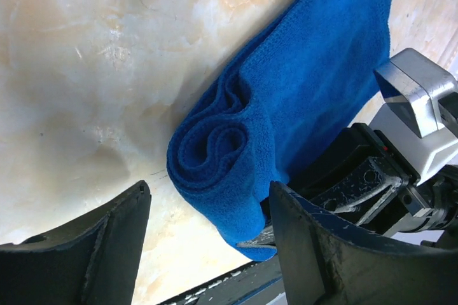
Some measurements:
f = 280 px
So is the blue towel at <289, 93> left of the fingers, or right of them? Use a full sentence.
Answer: Measured against the claw, the blue towel at <289, 93> lies right.
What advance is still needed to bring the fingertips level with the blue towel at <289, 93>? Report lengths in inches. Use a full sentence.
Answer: Projected onto the approach axis, the distance from the fingertips to the blue towel at <289, 93> comes to 2.8 inches.
